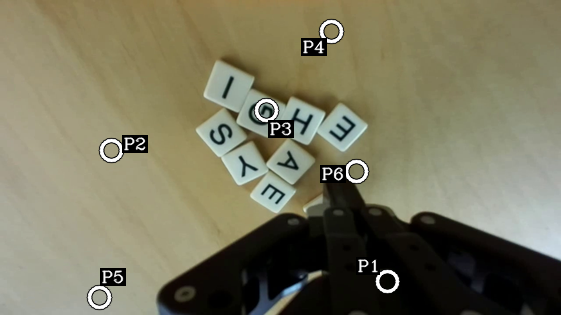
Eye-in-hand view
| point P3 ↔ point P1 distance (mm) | 94 |
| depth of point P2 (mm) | 166 |
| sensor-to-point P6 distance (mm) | 172 |
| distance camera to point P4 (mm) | 145 |
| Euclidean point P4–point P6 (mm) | 72 |
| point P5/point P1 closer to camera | point P1 |
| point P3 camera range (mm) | 155 |
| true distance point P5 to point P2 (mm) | 105 |
